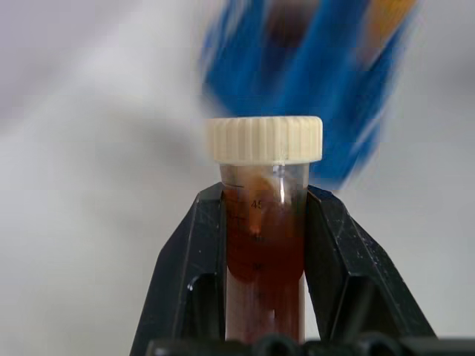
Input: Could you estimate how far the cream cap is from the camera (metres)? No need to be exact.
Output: Approximately 0.08 meters.
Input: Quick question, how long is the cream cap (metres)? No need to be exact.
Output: Approximately 0.03 meters.
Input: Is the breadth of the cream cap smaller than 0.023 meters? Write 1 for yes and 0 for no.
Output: 1
